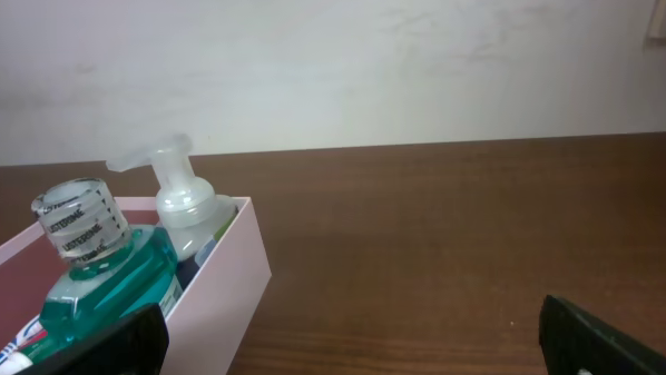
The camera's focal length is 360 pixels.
What's the depth of the container seen at (226,286) in this frame?
=> 27.7 centimetres.
Distance of the mouthwash seen at (97,258) from the lens?
=> 17.9 centimetres.
Report the depth value at the pump bottle seen at (182,203).
=> 25.7 centimetres.
Quick one: the surface at (402,276) or the surface at (414,43), which is farther out from the camera?
=> The surface at (414,43).
